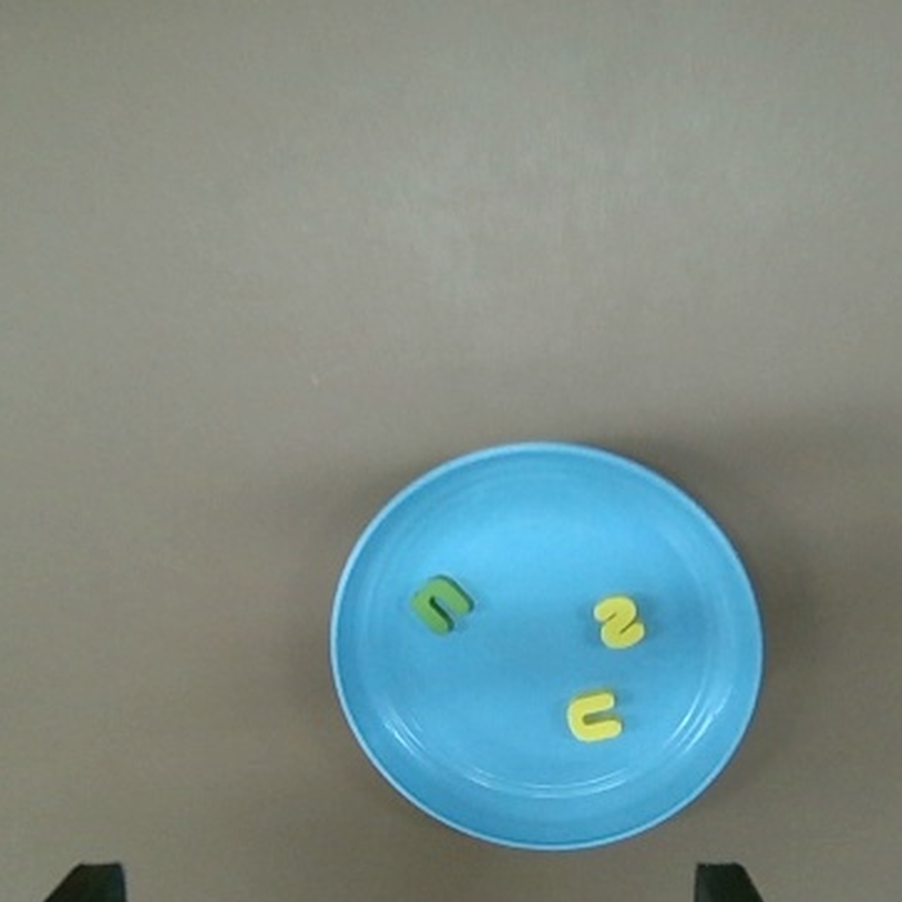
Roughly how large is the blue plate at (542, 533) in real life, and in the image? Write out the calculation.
True size ≈ 19.7 cm
Opposite edges: (397, 496), (694, 793)
Apparent size = √((694 - 397)² + (793 - 496)²) = 420 px
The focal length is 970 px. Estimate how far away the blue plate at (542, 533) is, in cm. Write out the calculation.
Depth = focal length × true size / apparent size = 970 × 19.7 / 420 = 45.5 cm
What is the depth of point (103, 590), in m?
0.486
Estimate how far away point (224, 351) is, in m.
0.454
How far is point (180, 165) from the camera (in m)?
0.438
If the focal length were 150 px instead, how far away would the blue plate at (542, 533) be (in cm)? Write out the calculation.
Depth = focal length × true size / apparent size = 150 × 19.7 / 420 = 7.0 cm
